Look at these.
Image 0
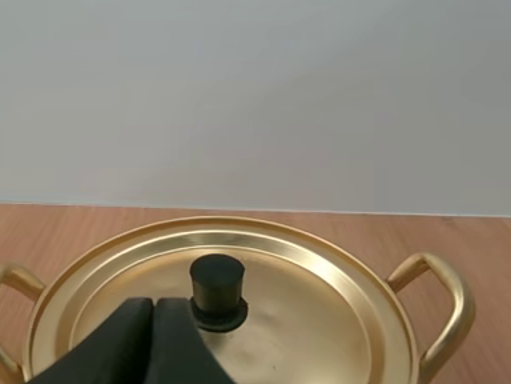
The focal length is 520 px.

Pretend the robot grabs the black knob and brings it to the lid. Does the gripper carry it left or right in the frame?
Right
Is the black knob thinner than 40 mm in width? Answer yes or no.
Yes
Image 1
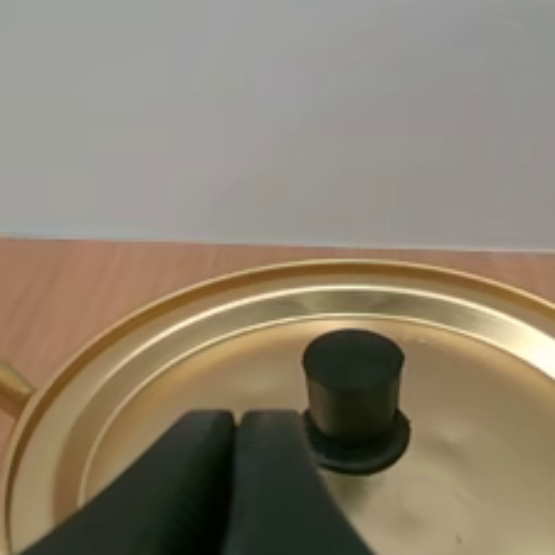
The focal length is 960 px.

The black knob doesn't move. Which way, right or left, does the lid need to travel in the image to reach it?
Left
